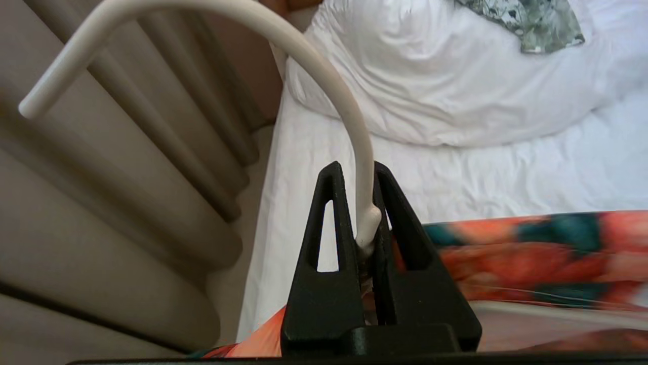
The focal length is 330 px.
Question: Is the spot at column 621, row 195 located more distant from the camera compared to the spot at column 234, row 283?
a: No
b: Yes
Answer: a

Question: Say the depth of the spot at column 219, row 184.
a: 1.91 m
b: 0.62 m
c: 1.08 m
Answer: a

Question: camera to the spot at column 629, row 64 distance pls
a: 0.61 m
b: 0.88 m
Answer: b

